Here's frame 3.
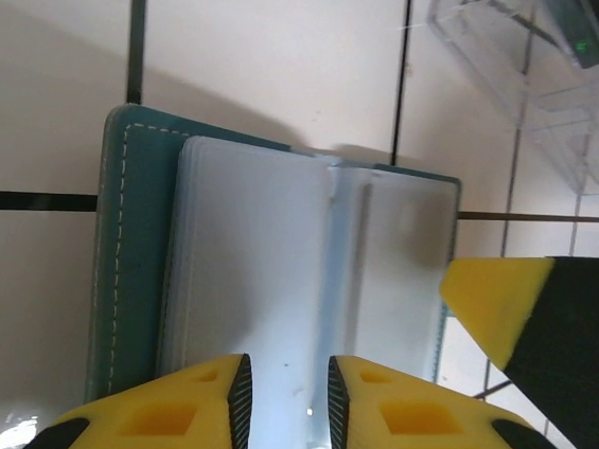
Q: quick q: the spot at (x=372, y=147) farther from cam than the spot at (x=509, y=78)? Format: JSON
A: {"answer": false}
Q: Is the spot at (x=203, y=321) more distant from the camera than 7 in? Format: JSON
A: {"answer": false}
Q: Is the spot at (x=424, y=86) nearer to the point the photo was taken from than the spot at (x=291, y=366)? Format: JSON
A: {"answer": false}
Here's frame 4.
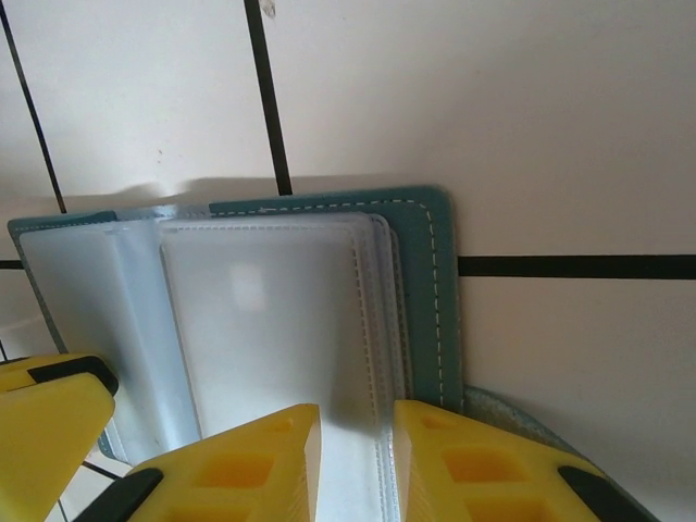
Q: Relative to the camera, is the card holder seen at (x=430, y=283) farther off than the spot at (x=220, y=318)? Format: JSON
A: {"answer": false}
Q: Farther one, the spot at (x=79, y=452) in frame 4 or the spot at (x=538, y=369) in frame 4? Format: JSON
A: {"answer": "spot at (x=79, y=452) in frame 4"}
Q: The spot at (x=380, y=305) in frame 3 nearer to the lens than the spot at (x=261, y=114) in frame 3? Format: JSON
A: {"answer": false}
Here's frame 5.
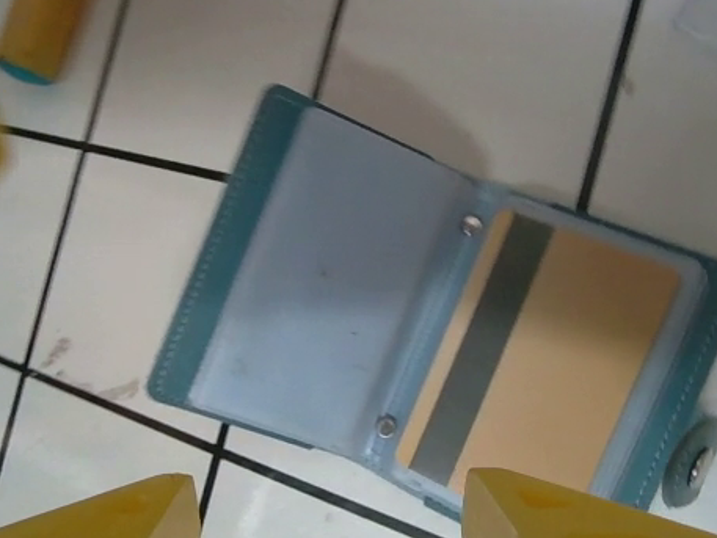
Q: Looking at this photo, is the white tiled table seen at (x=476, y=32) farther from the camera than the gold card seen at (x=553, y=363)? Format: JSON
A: {"answer": true}
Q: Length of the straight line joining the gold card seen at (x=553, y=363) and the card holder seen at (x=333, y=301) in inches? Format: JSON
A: {"answer_in": 2.7}
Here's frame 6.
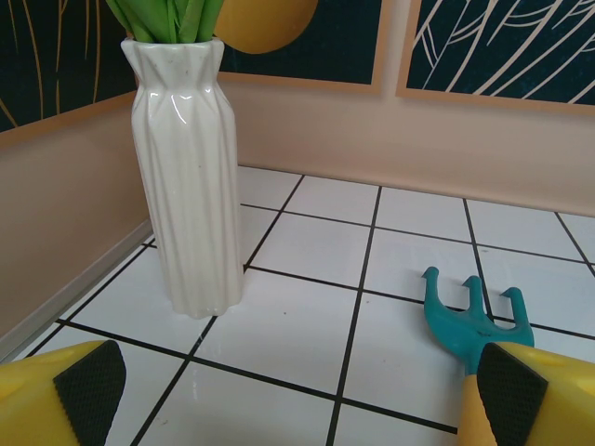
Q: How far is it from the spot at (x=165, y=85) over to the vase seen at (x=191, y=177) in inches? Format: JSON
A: {"answer_in": 1.9}
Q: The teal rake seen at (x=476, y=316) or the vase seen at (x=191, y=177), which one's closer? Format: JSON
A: {"answer": "vase"}
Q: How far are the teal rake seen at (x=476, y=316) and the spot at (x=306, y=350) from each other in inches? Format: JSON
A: {"answer_in": 4.6}
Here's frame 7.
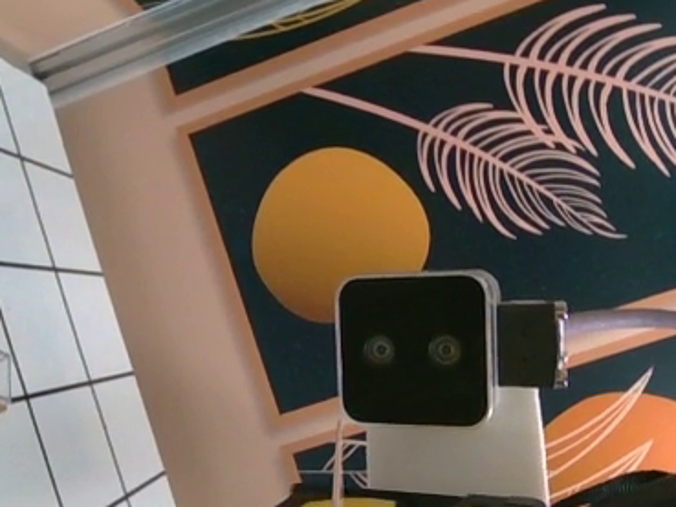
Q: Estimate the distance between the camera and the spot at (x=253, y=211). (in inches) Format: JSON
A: {"answer_in": 29.8}
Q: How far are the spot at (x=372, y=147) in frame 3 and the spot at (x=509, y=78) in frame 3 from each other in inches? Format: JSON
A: {"answer_in": 4.1}
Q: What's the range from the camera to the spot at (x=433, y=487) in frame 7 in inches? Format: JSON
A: {"answer_in": 7.7}
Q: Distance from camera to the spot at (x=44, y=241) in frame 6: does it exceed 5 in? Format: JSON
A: {"answer": true}
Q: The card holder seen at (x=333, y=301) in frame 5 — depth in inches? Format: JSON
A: {"answer_in": 7.5}
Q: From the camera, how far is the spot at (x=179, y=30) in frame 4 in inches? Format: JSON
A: {"answer_in": 3.9}
